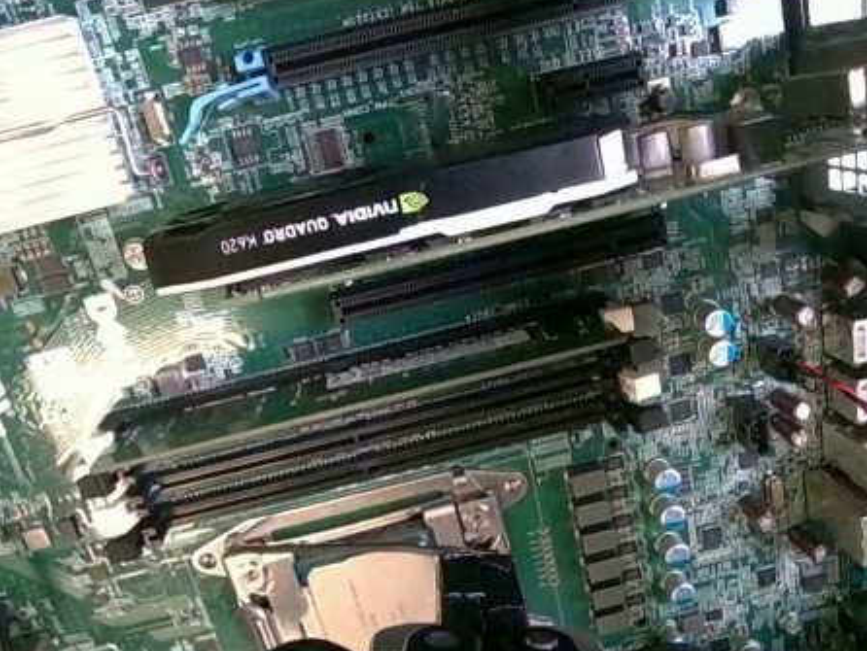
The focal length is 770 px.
Compared with the heatsink, the socket sits to the right in the photo.
The answer for where the socket is vertically in the image relative to the heatsink is down.
The heatsink, as compared with the graphics card, is found further to the left in the image.
